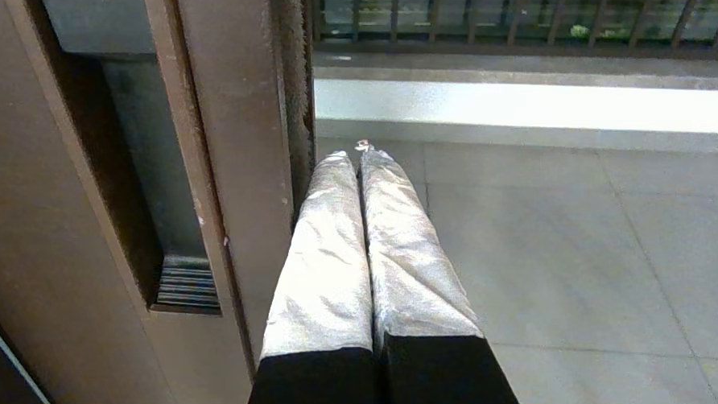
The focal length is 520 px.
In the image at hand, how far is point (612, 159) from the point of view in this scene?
185.3 cm

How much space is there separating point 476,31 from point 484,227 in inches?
32.35

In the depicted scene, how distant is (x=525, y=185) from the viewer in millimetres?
1755

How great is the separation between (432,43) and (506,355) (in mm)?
1237

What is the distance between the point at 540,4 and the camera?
1.878 metres

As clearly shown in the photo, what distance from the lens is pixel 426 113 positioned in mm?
2016

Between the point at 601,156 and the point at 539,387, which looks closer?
the point at 539,387

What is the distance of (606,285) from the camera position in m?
1.484

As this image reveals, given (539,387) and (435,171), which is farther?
(435,171)

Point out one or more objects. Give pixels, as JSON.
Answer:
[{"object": "recessed handle", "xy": [130, 142]}, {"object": "glass balcony door", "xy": [34, 183]}]

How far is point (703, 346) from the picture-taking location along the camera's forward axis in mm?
1366

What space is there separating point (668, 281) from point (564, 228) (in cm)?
29.4

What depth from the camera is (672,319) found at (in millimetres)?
1418

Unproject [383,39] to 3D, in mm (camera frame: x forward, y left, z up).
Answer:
(2002, -88, 618)

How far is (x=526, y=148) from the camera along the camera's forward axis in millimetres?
1876

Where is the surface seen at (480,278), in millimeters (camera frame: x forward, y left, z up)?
(1468, -326, -210)

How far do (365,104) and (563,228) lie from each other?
0.833 m

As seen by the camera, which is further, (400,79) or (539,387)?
(400,79)
